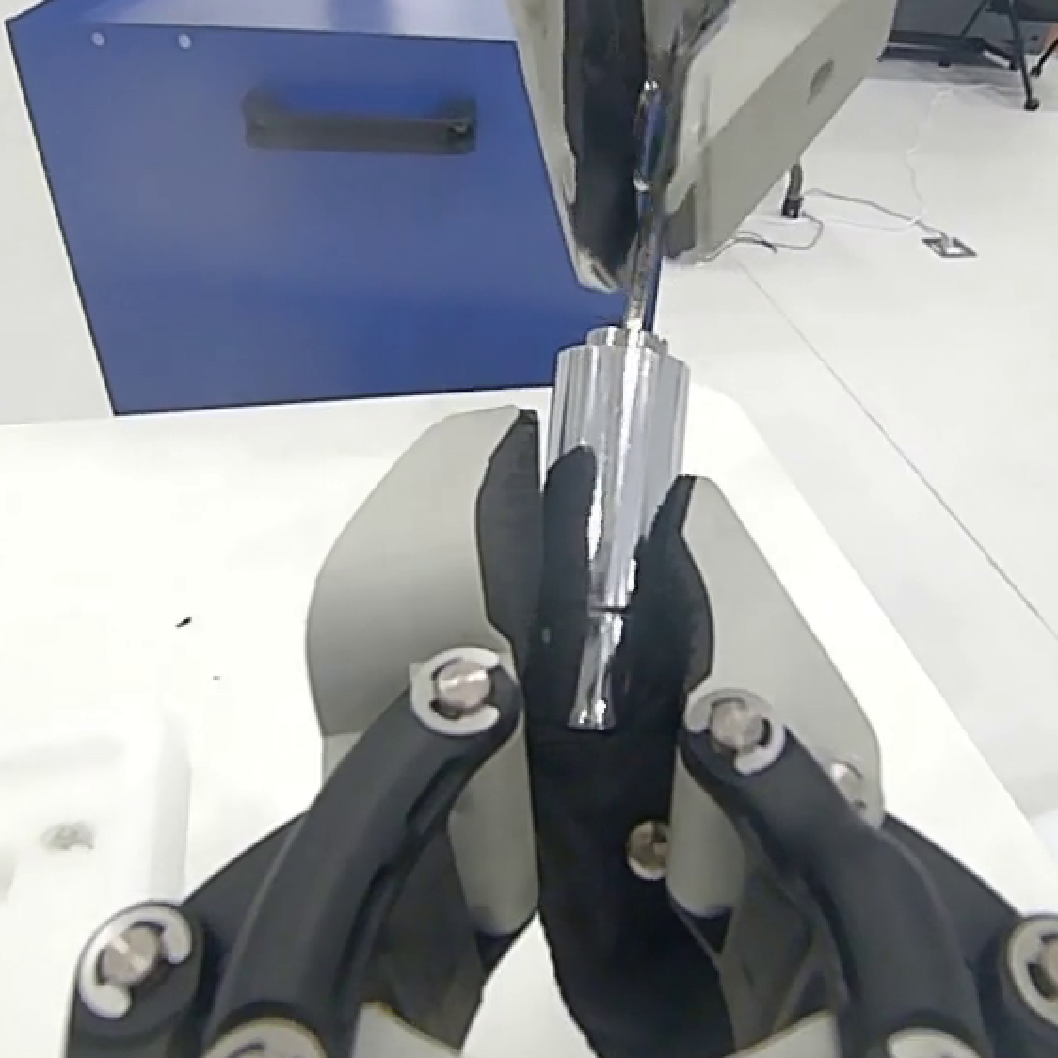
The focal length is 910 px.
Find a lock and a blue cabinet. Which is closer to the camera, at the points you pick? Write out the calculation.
Lock: pixel (618, 467), depth ≈ 11.2 cm
Blue cabinet: pixel (300, 208), depth ≈ 58.5 cm
Compare the depths: 11.2 < 58.5
Closer: lock
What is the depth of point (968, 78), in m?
4.132
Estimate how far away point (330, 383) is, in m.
0.664
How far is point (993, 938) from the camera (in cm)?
7.6
